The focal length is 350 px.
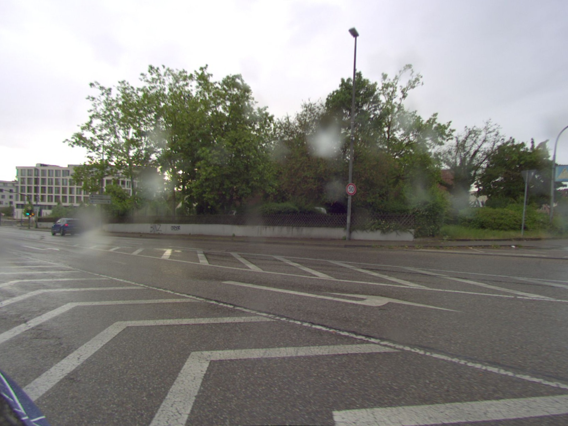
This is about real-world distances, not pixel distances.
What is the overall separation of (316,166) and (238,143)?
8127 millimetres

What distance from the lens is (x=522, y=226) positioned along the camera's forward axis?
17241mm

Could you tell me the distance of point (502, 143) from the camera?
80.9 feet

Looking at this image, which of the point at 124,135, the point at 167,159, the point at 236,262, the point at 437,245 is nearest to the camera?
the point at 236,262

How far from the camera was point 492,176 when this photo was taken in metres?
23.8

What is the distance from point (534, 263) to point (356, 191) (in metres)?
9.33

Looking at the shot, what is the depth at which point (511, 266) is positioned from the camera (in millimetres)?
9351

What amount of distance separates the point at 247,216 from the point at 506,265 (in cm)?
1845

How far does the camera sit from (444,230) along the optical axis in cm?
1675

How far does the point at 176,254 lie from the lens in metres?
14.6

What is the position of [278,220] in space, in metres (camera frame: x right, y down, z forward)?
(-0.38, 0.54, 24.59)

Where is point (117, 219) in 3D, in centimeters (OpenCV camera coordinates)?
(-1728, 62, 3705)

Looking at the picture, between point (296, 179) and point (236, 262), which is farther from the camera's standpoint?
point (296, 179)

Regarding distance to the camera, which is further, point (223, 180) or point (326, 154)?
point (223, 180)

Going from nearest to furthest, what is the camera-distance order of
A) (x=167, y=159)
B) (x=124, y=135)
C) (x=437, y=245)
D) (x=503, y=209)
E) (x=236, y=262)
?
(x=236, y=262), (x=437, y=245), (x=503, y=209), (x=167, y=159), (x=124, y=135)

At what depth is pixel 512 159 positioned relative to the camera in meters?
22.6

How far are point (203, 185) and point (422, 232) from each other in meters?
15.2

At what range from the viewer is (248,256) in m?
13.5

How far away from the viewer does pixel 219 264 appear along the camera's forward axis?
35.9ft

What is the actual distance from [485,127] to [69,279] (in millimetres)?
24217

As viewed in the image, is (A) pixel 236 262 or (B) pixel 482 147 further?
(B) pixel 482 147

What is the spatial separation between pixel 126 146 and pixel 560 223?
31585 millimetres

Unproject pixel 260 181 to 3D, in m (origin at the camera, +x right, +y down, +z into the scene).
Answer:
(-1.75, -2.23, 25.63)
